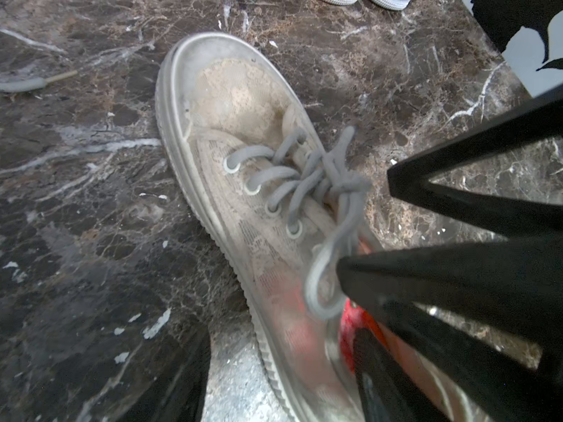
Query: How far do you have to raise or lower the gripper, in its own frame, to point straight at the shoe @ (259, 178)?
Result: 4.8 centimetres up.
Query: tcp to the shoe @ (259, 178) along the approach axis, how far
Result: 4.3 centimetres.
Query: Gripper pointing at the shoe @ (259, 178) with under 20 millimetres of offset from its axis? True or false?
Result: False.
